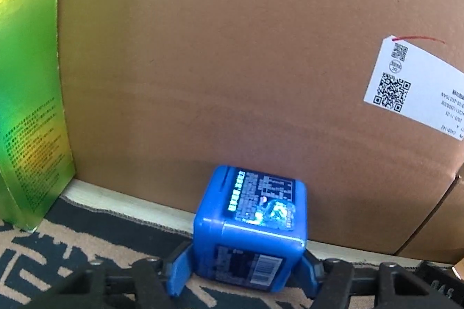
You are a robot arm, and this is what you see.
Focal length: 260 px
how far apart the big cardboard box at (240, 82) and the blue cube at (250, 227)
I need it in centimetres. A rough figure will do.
Best guess: 7 cm.

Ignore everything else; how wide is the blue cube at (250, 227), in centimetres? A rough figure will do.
Around 5 cm across.

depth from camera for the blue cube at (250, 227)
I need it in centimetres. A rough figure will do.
Its depth is about 12 cm.

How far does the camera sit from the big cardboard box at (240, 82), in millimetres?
It's about 125 mm away.

